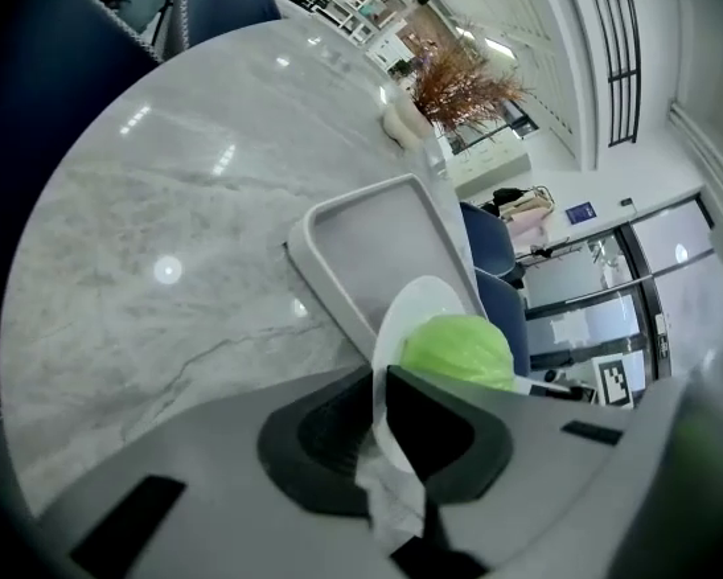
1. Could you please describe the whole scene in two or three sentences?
This is a tilted, wide-angle view of a bright indoor room, with a gripper in the foreground working at a glossy marble-patterned table. On the table are a pale tray and a light-coloured vase of reddish-brown dried branches, and a light green rounded item is near the gripper. Dark blue chairs surround the table, and clothes on a rack and dark-framed glass doors are visible in the background.
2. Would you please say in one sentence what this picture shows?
A gripper holds a white, plate-like object near a light green rounded item and a pale tray on a marble-patterned table.
3. How far is the tray @ (x=373, y=246) from me, looking through this camera, in cm? A rough figure will do.
Roughly 21 cm
4. How far is the surface at (x=397, y=144) from where the picture was taken, in cm? A rough figure will do.
Roughly 35 cm
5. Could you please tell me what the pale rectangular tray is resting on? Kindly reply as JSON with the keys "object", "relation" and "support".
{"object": "pale rectangular tray", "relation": "on", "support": "marble-patterned table"}
